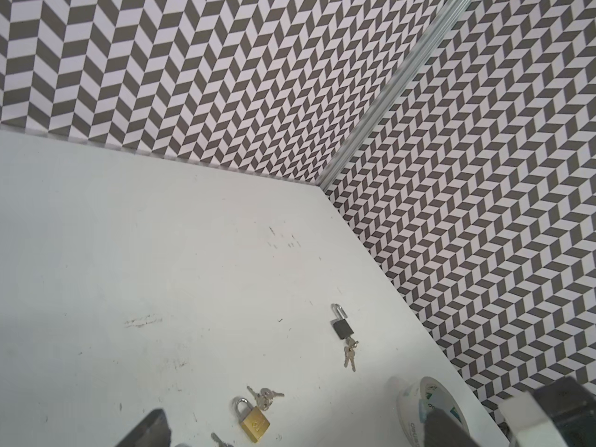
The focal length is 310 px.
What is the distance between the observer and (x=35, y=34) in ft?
1.242

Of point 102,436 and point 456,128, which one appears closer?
point 102,436

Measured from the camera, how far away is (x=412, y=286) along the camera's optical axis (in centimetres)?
81.0

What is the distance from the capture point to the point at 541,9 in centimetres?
65.9

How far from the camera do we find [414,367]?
0.576m

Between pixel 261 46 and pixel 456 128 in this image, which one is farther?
pixel 456 128

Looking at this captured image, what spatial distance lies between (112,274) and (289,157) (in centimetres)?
54.4

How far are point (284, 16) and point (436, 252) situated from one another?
580 mm

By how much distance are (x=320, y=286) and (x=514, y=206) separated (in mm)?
454

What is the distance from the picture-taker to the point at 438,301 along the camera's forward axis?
0.772 m

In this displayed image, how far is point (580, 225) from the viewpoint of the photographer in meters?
0.615

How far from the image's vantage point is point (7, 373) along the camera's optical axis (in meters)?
0.236

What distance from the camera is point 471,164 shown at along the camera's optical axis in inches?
28.76

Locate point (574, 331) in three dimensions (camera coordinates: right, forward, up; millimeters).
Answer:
(546, 616, -200)

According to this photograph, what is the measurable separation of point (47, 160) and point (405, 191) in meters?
0.732

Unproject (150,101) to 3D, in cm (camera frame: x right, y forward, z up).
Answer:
(-23.6, 51.5, 18.1)

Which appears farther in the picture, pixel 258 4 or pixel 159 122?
pixel 159 122
